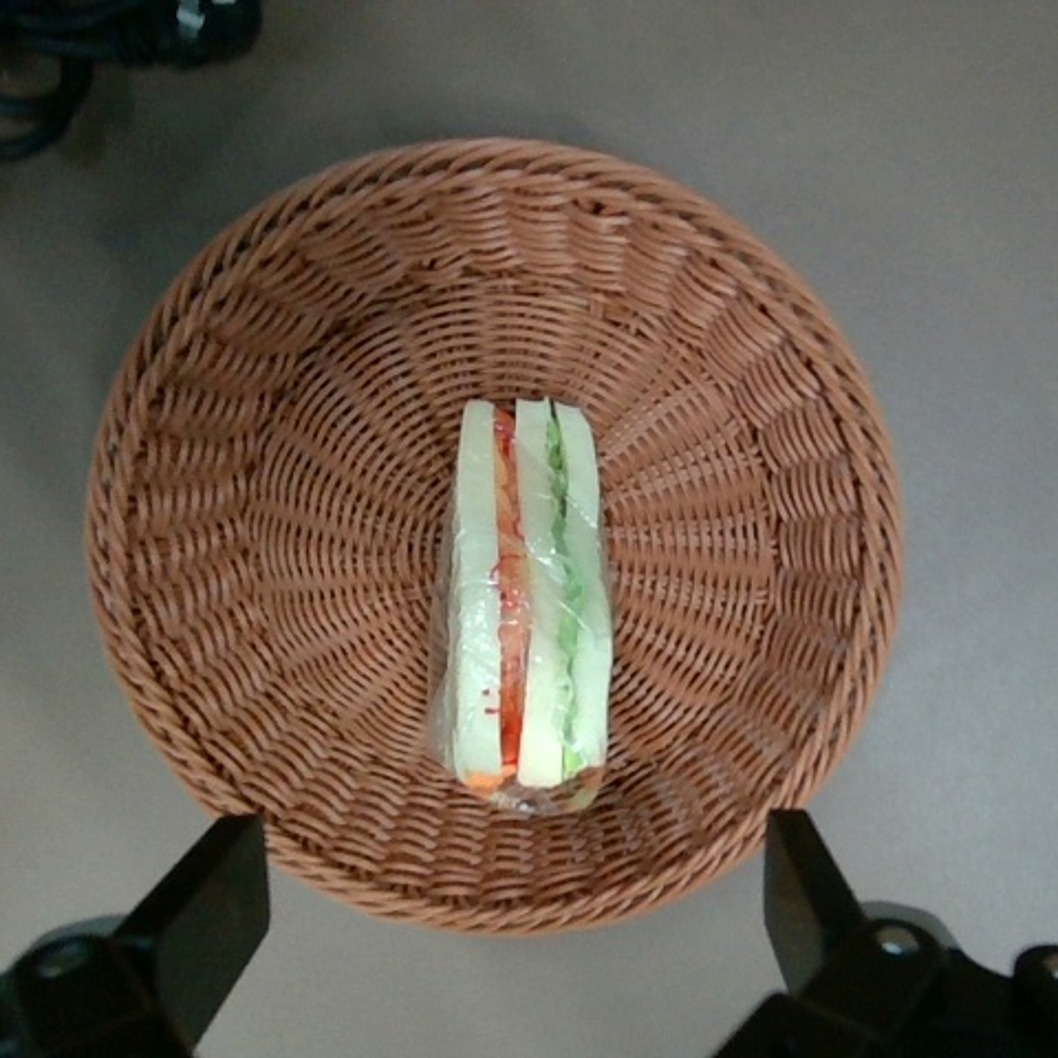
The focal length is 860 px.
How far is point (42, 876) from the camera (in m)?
0.390
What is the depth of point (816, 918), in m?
0.114
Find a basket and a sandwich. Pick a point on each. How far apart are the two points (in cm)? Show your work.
Basket: at (162, 441), depth ≈ 30.7 cm
Sandwich: at (521, 600), depth ≈ 27.2 cm
Offset across the image ≈ 14.5 cm
Depth offset = 30.7 − 27.2 = 3.5 cm
Total distance = √(offset across the image² + depth offset²) = √(14.5² + 3.5²) = 14.9 cm
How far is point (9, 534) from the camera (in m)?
0.362
